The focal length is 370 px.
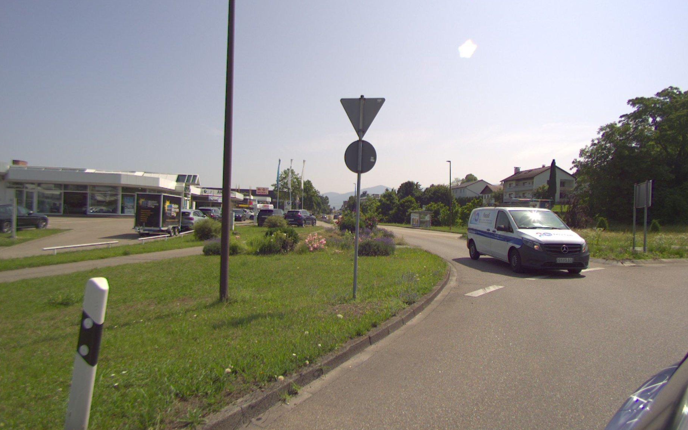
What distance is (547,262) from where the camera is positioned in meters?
9.85

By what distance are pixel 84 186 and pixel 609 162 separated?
7605cm

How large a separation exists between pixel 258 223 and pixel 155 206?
41.4 ft

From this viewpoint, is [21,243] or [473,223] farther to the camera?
[21,243]

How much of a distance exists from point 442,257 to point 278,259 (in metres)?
5.52

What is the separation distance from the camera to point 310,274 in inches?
377

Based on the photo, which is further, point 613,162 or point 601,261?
point 613,162

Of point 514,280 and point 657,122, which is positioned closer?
point 514,280

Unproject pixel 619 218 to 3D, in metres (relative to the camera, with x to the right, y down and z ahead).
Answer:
(42.98, 0.58, 57.64)

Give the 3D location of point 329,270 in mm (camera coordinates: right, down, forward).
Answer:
(-393, 1423, 9813)

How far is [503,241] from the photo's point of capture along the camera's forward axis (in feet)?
37.3

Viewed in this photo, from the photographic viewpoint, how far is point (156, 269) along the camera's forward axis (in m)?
10.5

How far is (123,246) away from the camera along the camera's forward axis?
53.2 ft

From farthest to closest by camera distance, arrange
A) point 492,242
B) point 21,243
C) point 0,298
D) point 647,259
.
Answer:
point 21,243 → point 647,259 → point 492,242 → point 0,298

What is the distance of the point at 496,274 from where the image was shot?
9.96 m

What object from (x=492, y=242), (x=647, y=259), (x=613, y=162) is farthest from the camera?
(x=613, y=162)

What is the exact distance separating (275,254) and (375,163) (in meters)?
7.24

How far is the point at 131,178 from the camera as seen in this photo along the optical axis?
4049 centimetres

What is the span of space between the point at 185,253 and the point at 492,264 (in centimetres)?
1111

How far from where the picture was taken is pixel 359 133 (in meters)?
6.73

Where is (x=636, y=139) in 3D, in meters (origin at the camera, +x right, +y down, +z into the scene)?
(46.72, -11.69, 58.96)

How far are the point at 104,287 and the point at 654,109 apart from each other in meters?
77.0

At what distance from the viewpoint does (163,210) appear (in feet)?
75.4
